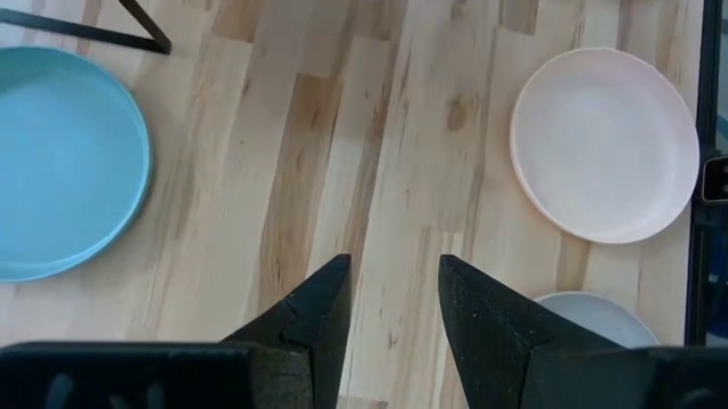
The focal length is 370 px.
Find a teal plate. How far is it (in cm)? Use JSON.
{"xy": [74, 136], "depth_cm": 30.5}
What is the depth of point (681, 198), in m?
0.345
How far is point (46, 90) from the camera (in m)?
0.306
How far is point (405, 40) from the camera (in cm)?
35.1
